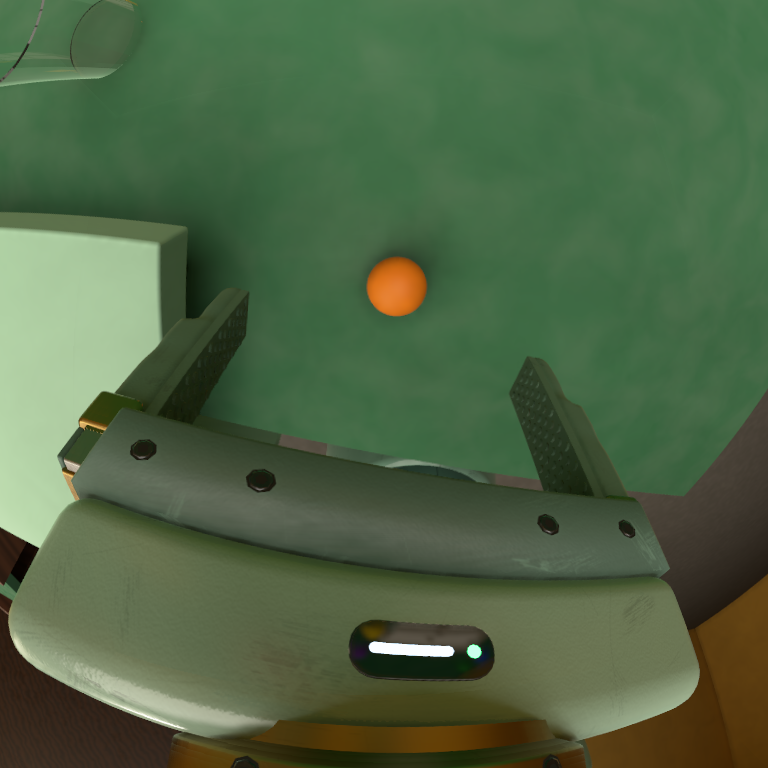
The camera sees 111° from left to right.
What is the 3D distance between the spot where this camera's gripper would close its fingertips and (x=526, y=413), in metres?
0.059

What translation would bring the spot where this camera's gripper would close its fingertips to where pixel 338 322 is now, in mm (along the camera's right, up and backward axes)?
(-31, 24, -99)

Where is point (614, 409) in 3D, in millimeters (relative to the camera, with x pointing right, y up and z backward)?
(191, -21, -290)

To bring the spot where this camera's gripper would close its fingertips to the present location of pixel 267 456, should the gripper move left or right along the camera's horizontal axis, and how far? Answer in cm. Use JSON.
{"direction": "left", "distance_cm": 2.1}

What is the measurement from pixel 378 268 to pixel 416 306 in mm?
30

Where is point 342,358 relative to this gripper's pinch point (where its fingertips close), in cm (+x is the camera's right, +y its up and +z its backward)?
(-3.0, 0.2, -11.5)

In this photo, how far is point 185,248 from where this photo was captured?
0.551 feet

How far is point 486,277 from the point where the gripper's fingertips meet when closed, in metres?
0.112

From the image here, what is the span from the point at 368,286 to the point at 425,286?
0.031 m

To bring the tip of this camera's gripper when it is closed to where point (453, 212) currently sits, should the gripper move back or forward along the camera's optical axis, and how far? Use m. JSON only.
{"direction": "forward", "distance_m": 0.057}

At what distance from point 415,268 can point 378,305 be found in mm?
29

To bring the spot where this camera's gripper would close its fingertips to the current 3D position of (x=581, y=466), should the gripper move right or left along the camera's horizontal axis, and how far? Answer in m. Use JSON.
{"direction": "right", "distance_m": 0.055}

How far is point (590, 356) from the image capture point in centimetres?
26.1

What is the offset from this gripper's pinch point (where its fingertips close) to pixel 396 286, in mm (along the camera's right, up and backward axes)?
(5, 36, -51)

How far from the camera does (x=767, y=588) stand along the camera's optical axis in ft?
8.499

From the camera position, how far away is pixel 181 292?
0.178 meters

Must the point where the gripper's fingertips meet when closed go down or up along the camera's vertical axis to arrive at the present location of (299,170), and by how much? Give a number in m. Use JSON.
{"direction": "up", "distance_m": 0.103}

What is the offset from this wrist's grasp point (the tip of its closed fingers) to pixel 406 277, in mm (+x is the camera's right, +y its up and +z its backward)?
(10, 41, -52)

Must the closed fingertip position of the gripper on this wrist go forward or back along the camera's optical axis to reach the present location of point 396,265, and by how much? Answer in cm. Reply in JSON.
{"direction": "forward", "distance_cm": 5.3}

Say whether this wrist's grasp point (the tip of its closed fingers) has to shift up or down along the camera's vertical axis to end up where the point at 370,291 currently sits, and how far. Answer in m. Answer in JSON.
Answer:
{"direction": "up", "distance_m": 0.035}
